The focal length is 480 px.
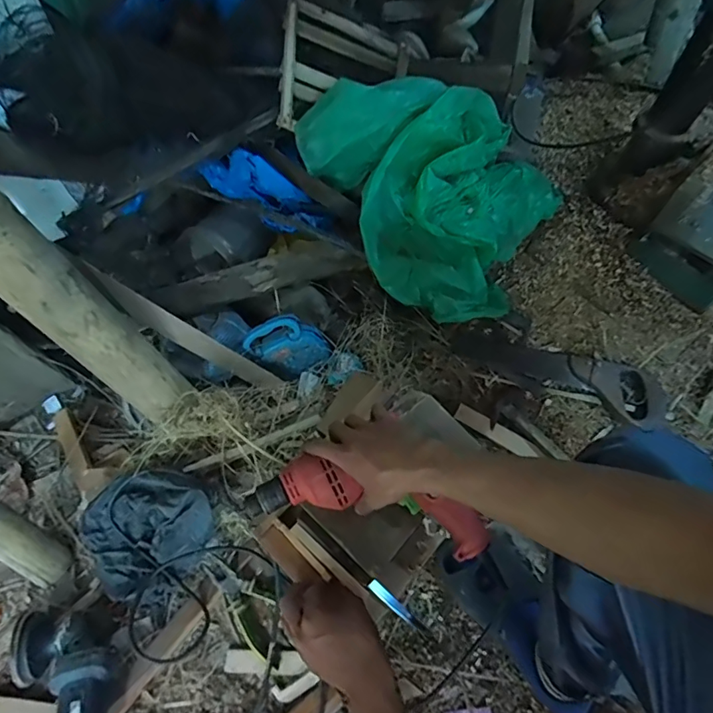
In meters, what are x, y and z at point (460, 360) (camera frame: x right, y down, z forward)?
(0.182, 0.007, 0.849)

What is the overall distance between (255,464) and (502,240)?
1.820 ft

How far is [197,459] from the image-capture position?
0.75m

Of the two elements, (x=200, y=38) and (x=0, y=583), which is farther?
(x=200, y=38)

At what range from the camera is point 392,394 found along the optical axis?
670 mm

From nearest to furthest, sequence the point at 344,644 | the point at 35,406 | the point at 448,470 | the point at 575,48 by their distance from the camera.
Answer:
the point at 448,470 → the point at 344,644 → the point at 35,406 → the point at 575,48

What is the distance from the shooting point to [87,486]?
785 millimetres

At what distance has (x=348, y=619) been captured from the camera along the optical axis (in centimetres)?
49.0

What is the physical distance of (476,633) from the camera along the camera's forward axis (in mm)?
714

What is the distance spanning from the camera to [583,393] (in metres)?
0.80

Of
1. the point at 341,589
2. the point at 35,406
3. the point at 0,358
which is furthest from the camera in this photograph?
the point at 35,406

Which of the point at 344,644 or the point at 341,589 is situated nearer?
the point at 344,644

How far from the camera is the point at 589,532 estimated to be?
1.098ft

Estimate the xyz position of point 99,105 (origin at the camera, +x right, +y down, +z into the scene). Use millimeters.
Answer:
(-368, -359, 682)

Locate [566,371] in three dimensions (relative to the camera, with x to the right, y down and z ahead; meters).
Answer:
(0.348, 0.025, 0.804)

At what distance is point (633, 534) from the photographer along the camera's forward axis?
12.28 inches

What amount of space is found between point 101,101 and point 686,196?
0.85 m

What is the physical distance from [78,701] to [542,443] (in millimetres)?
732

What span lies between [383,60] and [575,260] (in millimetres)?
511

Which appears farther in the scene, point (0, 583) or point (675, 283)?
point (675, 283)

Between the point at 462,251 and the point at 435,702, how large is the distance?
656 millimetres

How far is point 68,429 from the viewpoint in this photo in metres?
0.83

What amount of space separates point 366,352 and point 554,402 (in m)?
0.33
